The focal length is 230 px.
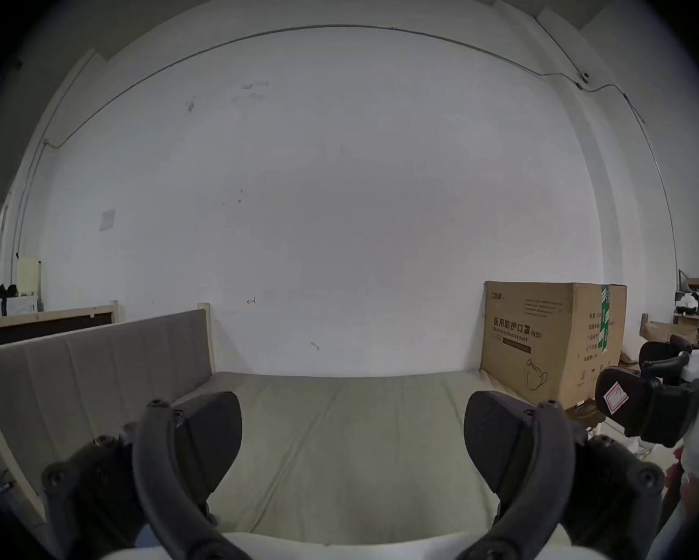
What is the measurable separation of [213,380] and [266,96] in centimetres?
171.9

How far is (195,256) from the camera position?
1117mm

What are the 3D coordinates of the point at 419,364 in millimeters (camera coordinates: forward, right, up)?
(1138, 372, -448)

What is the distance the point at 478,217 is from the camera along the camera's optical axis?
1.158 meters

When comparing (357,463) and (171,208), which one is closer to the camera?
(357,463)

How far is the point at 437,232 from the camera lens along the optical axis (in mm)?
1154

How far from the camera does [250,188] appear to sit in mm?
1134

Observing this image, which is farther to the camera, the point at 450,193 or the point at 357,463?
the point at 450,193

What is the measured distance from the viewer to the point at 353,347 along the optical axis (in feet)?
3.714

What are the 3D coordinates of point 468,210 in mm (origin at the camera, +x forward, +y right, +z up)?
(1157, 668, 401)

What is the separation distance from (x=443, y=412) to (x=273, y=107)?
1832 mm

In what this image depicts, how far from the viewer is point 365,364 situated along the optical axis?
1130 mm

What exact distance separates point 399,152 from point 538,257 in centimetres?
109.6

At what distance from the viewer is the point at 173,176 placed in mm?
1121

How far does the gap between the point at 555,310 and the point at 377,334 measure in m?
0.825

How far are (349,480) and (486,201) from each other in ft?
4.768

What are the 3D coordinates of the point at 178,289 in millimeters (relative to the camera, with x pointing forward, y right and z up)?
(1108, -995, -45)

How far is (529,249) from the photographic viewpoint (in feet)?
3.815

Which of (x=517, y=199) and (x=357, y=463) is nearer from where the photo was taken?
(x=357, y=463)

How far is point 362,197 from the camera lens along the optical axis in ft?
3.765

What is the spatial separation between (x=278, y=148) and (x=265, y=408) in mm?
1303
